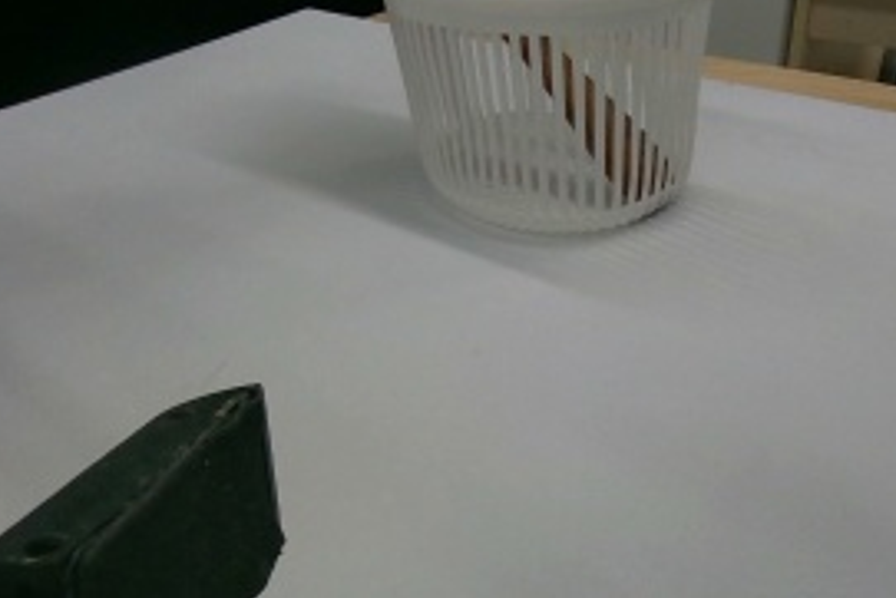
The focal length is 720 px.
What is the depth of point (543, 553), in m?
0.18
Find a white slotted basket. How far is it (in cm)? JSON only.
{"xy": [550, 67], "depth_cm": 25.4}
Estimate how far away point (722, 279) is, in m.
0.27
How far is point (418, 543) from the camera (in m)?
0.19
